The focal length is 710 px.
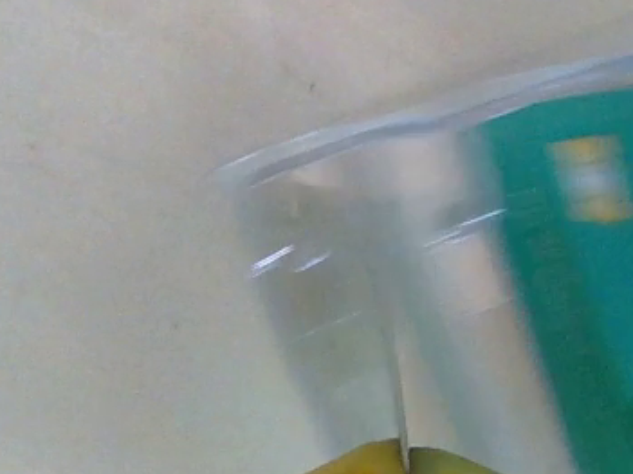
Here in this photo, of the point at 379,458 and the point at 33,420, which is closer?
the point at 379,458

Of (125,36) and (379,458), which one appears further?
(125,36)

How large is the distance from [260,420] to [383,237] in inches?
1.66

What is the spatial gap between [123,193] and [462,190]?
2.42 inches

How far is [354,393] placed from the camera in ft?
0.46

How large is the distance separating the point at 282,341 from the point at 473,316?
0.124 feet

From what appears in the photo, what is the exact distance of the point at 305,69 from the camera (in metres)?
0.13

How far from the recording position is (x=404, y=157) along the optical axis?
0.432 ft

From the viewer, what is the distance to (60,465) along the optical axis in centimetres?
13.5

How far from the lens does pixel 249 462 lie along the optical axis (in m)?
0.14

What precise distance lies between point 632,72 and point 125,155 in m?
0.10

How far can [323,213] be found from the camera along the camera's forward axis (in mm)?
132

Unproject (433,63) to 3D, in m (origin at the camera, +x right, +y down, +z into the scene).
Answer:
(0.022, -0.032, 0.129)

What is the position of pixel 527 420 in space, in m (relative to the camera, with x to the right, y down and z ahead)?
(0.044, 0.038, 0.144)

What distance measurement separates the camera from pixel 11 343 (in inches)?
5.11

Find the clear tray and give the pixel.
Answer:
(312, 269)

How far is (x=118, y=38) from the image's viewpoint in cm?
12.3
